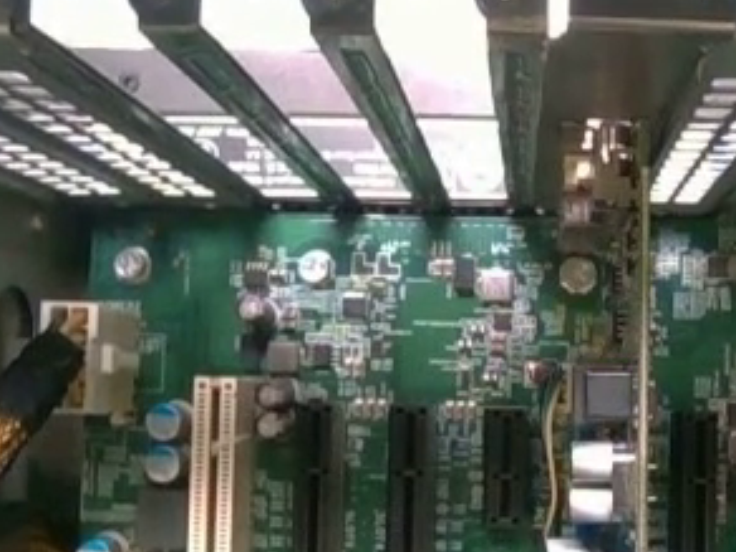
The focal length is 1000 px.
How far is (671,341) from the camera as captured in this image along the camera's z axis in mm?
212

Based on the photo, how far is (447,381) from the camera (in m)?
0.219

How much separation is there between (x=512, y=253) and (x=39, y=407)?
10.3cm

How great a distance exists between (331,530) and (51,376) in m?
0.073

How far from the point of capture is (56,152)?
187mm

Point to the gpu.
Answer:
(603, 465)

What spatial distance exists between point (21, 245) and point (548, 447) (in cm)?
12.0

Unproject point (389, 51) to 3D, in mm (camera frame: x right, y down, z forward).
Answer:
(3, -28, 127)

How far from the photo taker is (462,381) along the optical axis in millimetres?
219

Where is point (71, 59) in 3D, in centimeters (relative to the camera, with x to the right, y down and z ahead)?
(-3.8, -2.8, 13.7)

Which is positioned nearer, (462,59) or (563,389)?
(462,59)

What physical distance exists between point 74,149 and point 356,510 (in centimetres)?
9.4

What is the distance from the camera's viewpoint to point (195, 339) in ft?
0.752

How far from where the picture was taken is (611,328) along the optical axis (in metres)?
0.215

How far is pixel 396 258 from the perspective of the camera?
0.225 meters

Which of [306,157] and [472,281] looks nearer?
[306,157]

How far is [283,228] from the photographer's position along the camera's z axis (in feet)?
0.754

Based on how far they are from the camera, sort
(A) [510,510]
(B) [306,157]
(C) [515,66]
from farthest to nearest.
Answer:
(A) [510,510] → (B) [306,157] → (C) [515,66]
